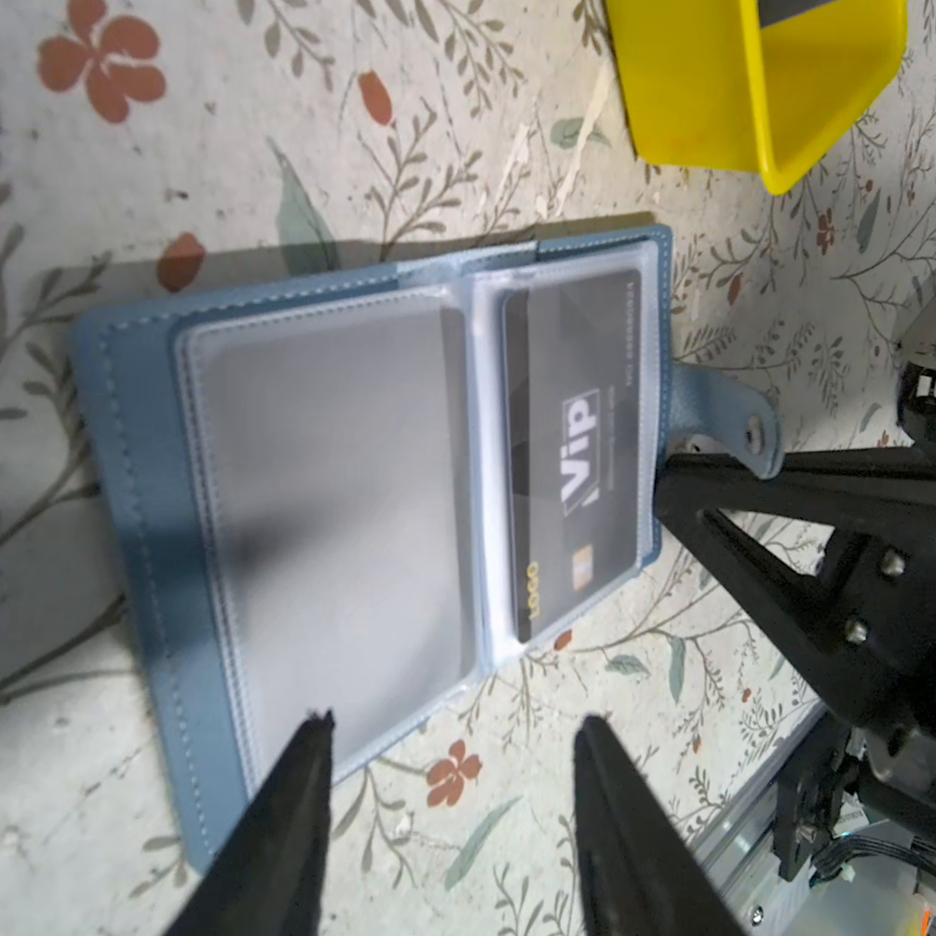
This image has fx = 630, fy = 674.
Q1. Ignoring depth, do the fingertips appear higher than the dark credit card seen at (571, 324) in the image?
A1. No.

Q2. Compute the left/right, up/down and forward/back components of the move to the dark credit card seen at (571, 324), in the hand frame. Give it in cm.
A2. Getting the fingertips onto the dark credit card requires moving 3.2cm to the right, 3.2cm up and 8.7cm forward.

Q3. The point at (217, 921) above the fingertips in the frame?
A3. No.

